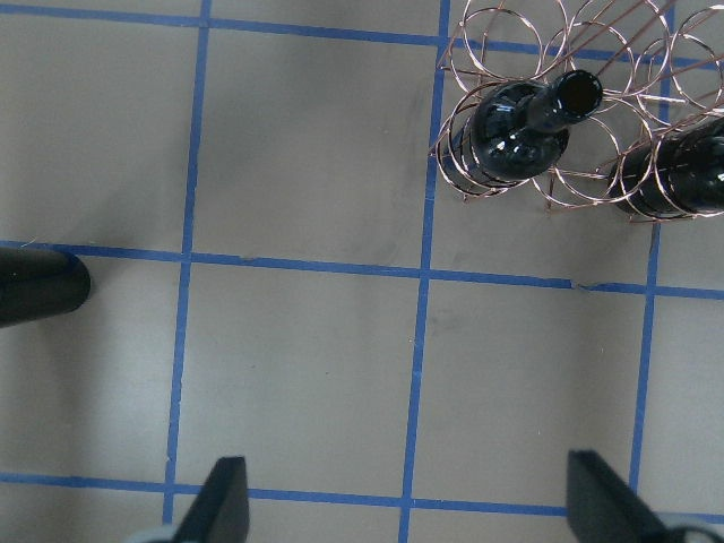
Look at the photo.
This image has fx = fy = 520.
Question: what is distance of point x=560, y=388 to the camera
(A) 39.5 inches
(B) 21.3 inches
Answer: B

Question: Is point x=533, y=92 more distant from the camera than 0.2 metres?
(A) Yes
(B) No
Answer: A

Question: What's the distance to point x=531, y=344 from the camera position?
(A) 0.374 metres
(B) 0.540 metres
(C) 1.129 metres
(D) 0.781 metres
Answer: B

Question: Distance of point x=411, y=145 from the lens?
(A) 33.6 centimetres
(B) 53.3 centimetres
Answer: B

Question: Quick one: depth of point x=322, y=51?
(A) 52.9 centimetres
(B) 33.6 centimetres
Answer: A

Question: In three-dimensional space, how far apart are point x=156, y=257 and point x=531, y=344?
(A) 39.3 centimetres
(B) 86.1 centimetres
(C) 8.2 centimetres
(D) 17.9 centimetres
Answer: A

